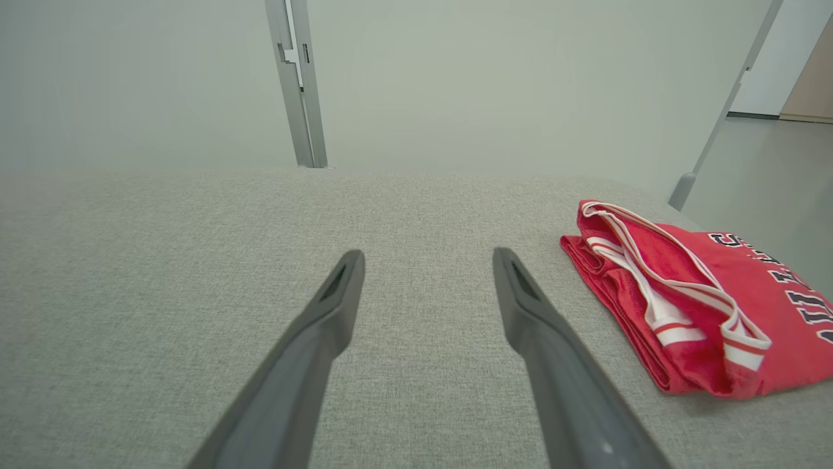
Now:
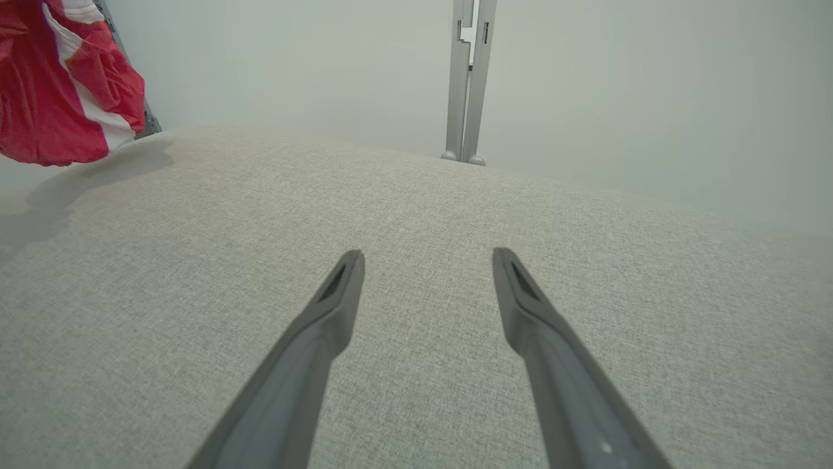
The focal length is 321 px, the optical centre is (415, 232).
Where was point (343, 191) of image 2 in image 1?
[163, 208]
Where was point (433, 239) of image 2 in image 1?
[250, 229]
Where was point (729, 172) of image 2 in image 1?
[525, 147]
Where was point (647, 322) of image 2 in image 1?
[419, 251]
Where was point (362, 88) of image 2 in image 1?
[197, 116]
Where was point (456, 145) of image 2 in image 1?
[307, 159]
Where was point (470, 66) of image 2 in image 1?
[301, 88]
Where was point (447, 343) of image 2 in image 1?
[252, 301]
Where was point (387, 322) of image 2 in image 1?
[198, 299]
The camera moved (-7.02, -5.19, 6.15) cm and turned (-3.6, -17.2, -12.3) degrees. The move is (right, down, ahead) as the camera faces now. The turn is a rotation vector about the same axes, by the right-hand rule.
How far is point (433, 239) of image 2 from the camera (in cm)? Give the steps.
Same point in image 1: (250, 229)
Lens distortion: small
Corrected for the turn = (250, 229) rotated by (3.6, 17.2, 12.3) degrees = (363, 188)
Shift in x = 363 - 433 = -70 px
Pixels from centre = 363 - 415 = -52 px
Depth = (focal length × move right - pixels from centre × move ahead) / shift = (321 × (-7.02) - (-52) × 6.15) / (-70) = (-2253.42 - (-319.8)) / (-70) = -1933.62 / (-70) = 27.6 cm
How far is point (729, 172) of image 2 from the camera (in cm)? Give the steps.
Same point in image 1: (525, 147)
Lens distortion: too large to triangulate
Depth by eye ≈ 57.9 cm
